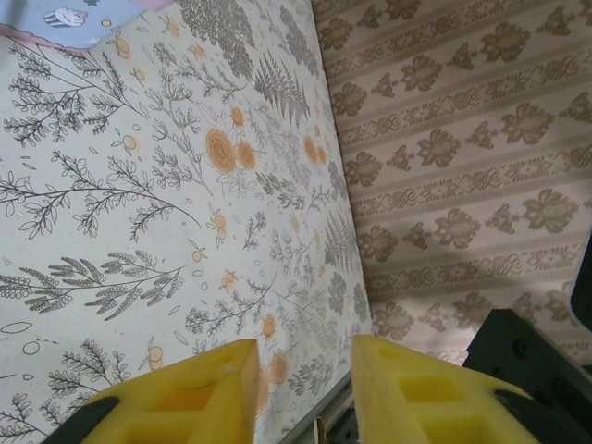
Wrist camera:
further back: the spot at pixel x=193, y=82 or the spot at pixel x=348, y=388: The spot at pixel x=348, y=388
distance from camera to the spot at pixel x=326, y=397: 40.0 cm
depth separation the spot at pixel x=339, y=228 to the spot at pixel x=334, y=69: 15.9 cm
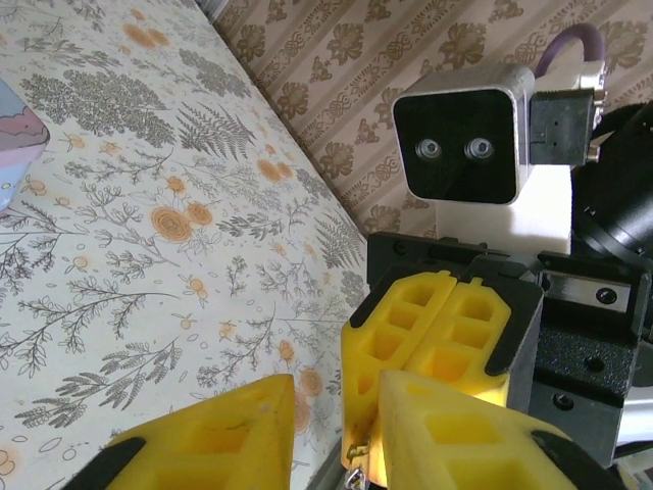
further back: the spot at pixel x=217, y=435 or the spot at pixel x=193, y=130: The spot at pixel x=193, y=130
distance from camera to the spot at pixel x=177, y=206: 39.1 cm
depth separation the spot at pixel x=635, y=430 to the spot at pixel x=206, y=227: 9.6 cm
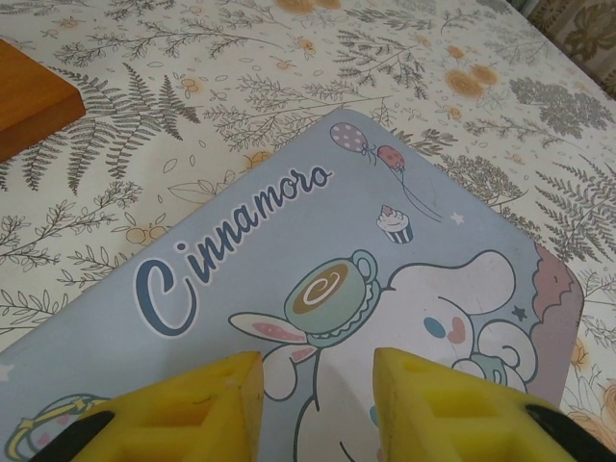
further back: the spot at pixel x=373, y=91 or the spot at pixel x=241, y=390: The spot at pixel x=373, y=91
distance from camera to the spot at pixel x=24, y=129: 19.3 cm
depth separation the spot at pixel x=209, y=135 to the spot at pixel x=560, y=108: 14.8 cm
